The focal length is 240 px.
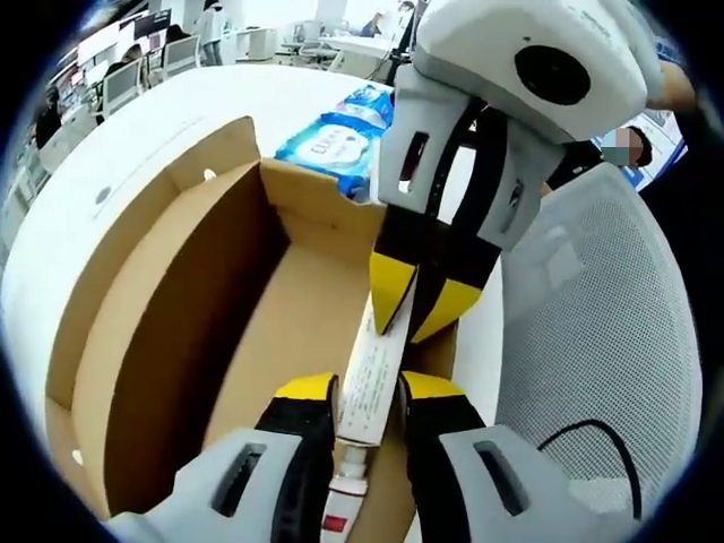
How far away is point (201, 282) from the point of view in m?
0.12

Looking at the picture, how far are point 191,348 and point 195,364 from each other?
15 mm

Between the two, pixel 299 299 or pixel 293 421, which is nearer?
pixel 293 421

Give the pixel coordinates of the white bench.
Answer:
(136, 147)

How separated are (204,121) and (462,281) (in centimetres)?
48.8

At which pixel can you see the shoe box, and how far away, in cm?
[170, 339], 10.0 cm

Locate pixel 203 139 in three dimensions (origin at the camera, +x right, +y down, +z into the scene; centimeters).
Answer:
(-14.3, -11.1, 14.5)

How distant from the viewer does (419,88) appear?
73mm

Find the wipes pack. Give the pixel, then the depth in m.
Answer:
(330, 145), 0.261 m

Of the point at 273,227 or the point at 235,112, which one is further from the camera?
the point at 235,112

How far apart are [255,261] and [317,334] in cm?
8.1

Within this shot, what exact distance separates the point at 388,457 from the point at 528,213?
184 mm

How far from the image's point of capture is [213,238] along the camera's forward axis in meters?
0.13

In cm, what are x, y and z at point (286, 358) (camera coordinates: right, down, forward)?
(-6.4, 6.8, 16.5)

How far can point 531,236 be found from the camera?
0.28 m

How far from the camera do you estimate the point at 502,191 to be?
9.0cm

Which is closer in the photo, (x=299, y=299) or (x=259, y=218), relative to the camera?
(x=259, y=218)

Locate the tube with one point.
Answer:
[343,507]

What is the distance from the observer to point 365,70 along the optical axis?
5.985 feet

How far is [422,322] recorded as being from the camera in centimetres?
12.1

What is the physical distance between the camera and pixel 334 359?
6.88 inches
